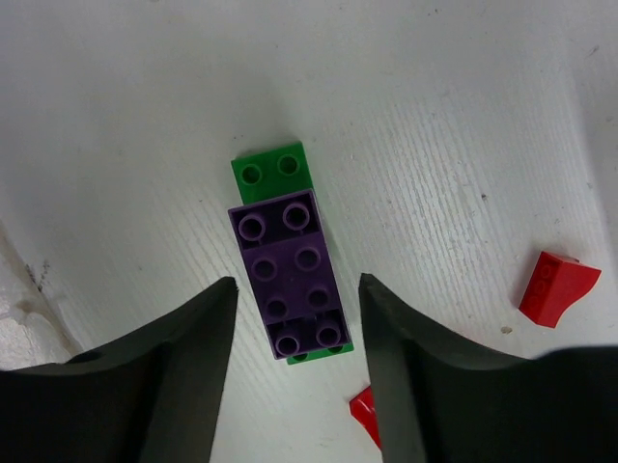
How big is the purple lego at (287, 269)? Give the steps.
Real size ≈ 6.1 cm
Edges: (270, 200), (309, 351)
Size in the image = sqrt((309 - 270)^2 + (351 - 200)^2) = 156 px
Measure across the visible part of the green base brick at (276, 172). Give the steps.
Real size ≈ 3.0 cm
Edges: (236, 183), (306, 164)
Size in the image = sqrt((306 - 236)^2 + (183 - 164)^2) = 73 px
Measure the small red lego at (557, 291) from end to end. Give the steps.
Real size ≈ 3.3 cm
Edges: (544, 325), (572, 258)
Size in the image = sqrt((572 - 544)^2 + (325 - 258)^2) = 73 px
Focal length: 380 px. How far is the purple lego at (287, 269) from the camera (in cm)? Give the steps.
Depth = focal length * real size / size in the image = 380 * 6.1 / 156 = 14.9 cm
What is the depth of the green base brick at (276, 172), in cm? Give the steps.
Depth = focal length * real size / size in the image = 380 * 3.0 / 73 = 15.6 cm
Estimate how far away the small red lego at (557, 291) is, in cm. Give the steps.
Depth = focal length * real size / size in the image = 380 * 3.3 / 73 = 17.2 cm
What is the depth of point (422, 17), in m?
0.15
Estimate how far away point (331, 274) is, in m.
0.14
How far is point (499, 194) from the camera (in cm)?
17.2
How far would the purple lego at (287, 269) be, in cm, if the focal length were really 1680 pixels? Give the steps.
Depth = focal length * real size / size in the image = 1680 * 6.1 / 156 = 65.7 cm
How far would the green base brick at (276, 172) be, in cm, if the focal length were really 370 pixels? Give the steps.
Depth = focal length * real size / size in the image = 370 * 3.0 / 73 = 15.2 cm
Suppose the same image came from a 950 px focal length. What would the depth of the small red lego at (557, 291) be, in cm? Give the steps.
Depth = focal length * real size / size in the image = 950 * 3.3 / 73 = 42.9 cm
